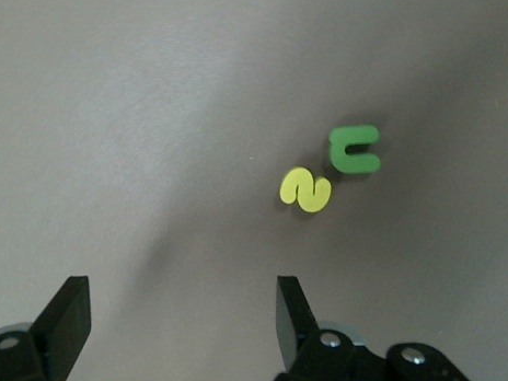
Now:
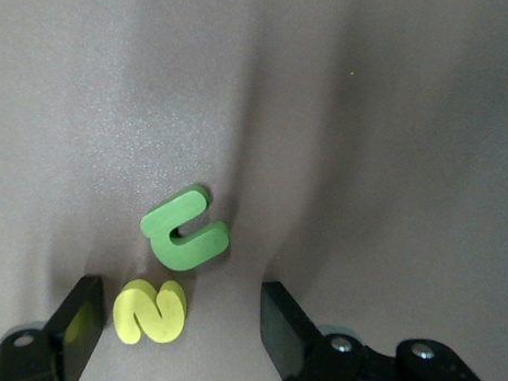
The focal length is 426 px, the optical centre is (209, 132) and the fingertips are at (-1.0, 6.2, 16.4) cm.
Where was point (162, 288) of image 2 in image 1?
[322, 177]
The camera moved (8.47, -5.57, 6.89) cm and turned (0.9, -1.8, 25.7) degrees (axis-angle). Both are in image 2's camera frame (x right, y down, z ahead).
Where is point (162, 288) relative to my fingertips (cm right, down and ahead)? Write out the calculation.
Match in image 1: (322, 177)
Lens distortion: small
With the camera's turn undone = (322, 177) rotated by (-0.9, 1.8, -25.7) degrees = (346, 127)
Shift in x = 346 - 162 = 184 px
Pixels from centre = 346 - 209 = 137 px
Depth = (focal length · move right - pixels from centre · move ahead) / shift = (426 · 8.47 - 137 · 6.89) / 184 = (3608.22 - 943.93) / 184 = 2664.29 / 184 = 14.5 cm
Right of the camera = (x - centre x) · depth / focal length = (162 - 209) · 14.5 / 426 = -1.6 cm
Down from the camera = (y - centre y) · depth / focal length = (288 - 132) · 14.5 / 426 = 5.3 cm
From the fingertips = (right, down, depth) - fingertips = (-1.6, 5.3, 14.5) - (-1.0, 6.2, 16.4) = (-0.6, -0.9, -1.9) cm
Is that point where the fingertips would close? maybe
